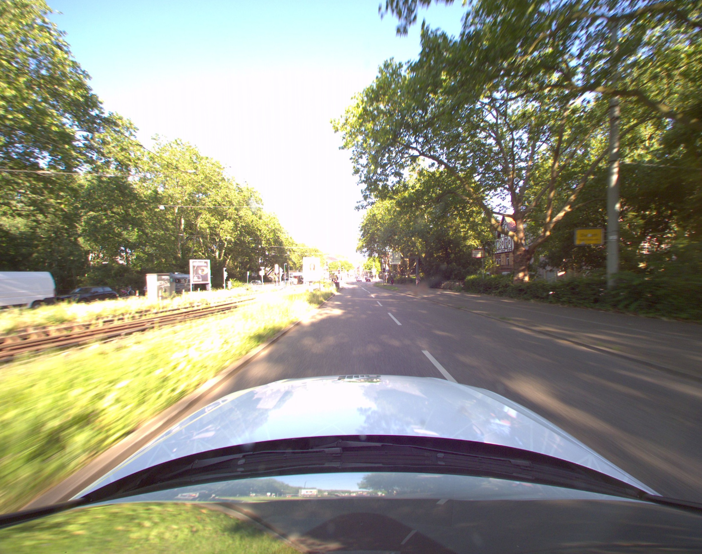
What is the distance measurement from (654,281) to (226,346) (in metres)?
12.7

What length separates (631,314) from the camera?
353 inches

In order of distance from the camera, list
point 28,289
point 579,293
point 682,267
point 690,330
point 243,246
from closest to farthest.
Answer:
1. point 690,330
2. point 682,267
3. point 579,293
4. point 28,289
5. point 243,246

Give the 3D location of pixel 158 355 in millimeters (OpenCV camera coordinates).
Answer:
(-3056, 1224, 4069)

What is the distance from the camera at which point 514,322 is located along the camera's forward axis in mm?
8635

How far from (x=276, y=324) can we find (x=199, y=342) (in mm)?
2112

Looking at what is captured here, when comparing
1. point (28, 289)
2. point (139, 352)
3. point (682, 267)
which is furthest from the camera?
point (28, 289)

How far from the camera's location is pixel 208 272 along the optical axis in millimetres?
22536

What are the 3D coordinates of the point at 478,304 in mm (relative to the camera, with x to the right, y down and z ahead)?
(6364, 1513, 13602)

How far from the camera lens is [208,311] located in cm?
1392

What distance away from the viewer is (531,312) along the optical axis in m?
10.5

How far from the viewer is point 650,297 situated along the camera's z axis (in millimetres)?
8470

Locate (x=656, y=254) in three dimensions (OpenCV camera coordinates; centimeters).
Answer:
(1113, -78, 972)

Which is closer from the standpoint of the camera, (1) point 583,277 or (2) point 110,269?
(1) point 583,277

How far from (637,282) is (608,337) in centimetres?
464

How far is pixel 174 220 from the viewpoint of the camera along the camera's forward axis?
38.1 metres

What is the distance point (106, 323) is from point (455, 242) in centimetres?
2793

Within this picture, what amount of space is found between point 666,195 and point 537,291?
12310mm

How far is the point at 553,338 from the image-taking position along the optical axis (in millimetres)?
6636

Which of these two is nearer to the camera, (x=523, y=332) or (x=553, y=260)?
(x=523, y=332)

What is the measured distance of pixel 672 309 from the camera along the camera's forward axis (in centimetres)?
797

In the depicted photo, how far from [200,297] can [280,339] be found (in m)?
16.7
